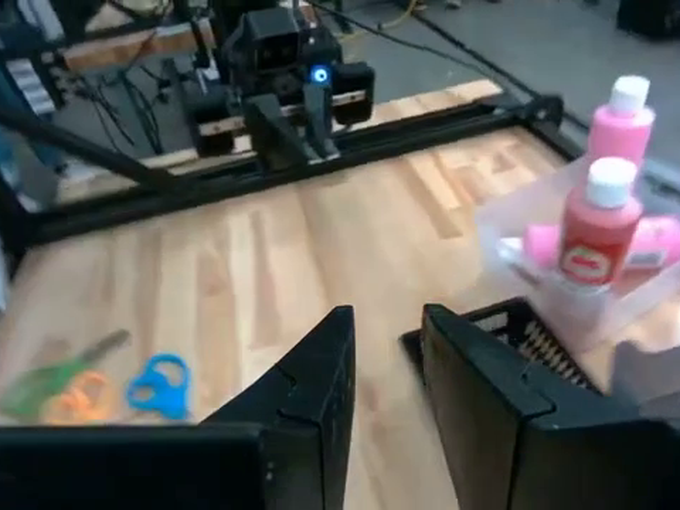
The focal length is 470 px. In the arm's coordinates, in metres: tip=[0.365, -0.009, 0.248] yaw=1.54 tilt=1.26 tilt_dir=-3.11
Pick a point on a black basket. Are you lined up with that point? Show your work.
Black basket: at (507, 319)
Going straight down, the gripper lands: below the picture
Offset right in the picture ≈ 0.080 m
Offset up in the picture ≈ 0.189 m
Picture right, in the arm's axes = (cos(yaw), sin(yaw)) = (cos(1.54), sin(1.54)) = (0.031, 1.000)
Picture up, in the arm's axes = (-sin(yaw), cos(yaw)) = (-1.000, 0.031)
Move = offset right · picture right + offset up · picture up = 0.080 · (0.031, 1.000) + 0.189 · (-1.000, 0.031) = (-0.187, 0.086) m
Goal = tip + move = (0.365, -0.009) + (-0.187, 0.086) = (0.178, 0.077) m
Distance to move = √((-0.187)² + 0.086²) = 0.206 m
Lined up (within 0.02 m)? 0.206 ≥ 0.02, so no
